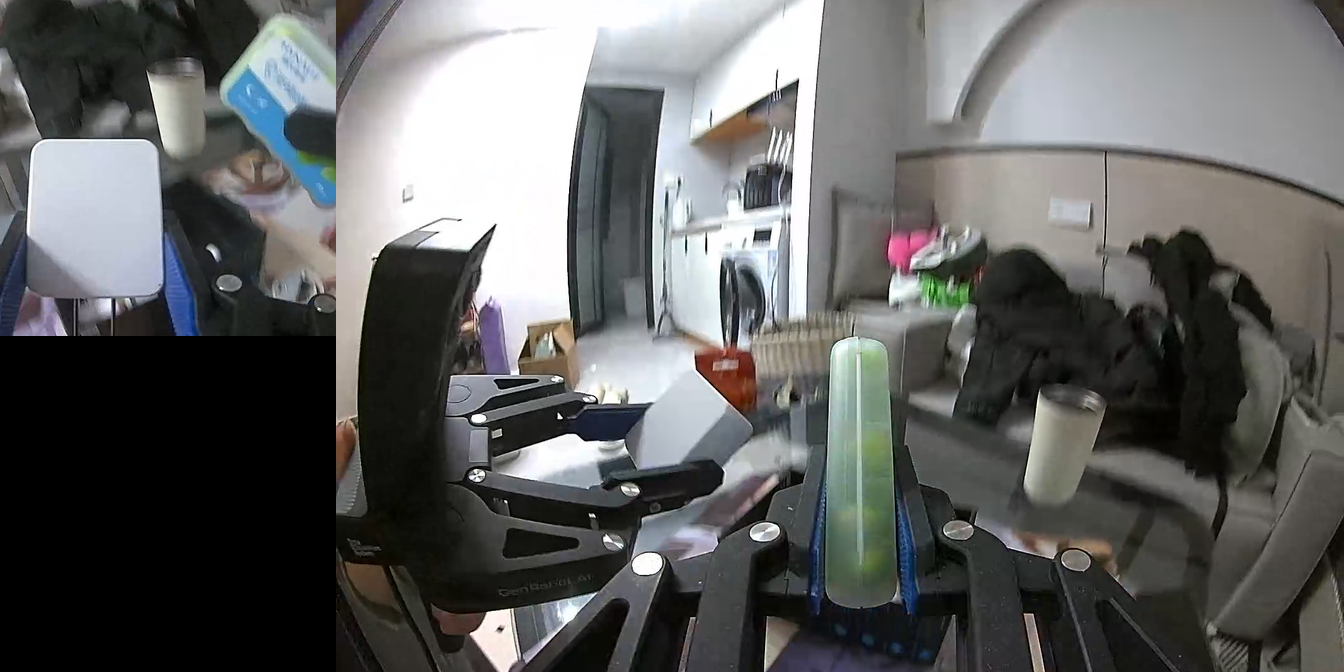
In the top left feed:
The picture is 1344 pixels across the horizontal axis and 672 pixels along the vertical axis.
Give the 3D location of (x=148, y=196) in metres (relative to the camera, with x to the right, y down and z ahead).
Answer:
(-0.006, 0.010, 0.114)

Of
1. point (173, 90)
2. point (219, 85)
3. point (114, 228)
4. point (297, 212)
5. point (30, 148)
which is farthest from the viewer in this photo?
point (219, 85)

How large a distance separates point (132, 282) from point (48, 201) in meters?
0.038

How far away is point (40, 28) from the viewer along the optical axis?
1027mm

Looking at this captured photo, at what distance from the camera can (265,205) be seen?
1.358ft

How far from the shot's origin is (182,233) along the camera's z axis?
0.355ft

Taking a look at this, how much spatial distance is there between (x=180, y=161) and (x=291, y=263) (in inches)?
10.10

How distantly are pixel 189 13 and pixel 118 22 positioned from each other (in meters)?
0.238

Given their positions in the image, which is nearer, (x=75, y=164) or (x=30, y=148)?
(x=75, y=164)

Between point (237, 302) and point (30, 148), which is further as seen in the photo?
point (30, 148)

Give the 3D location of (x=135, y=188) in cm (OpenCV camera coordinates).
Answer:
(-1.1, 0.7, 11.3)

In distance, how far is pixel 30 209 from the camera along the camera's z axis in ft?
0.340

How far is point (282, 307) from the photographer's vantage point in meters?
0.083

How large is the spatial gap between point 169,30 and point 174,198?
690 mm

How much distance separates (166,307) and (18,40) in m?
1.085

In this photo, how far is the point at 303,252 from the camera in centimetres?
34.1

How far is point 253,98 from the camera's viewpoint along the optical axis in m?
0.144

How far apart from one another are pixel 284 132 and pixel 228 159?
0.381m

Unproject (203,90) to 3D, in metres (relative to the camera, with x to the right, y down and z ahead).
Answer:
(0.055, -0.114, 0.492)

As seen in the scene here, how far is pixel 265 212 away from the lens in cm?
40.3

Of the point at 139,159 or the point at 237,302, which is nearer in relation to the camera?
the point at 237,302

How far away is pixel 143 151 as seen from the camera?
118mm

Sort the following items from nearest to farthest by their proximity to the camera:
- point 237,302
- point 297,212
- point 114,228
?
point 237,302 < point 114,228 < point 297,212
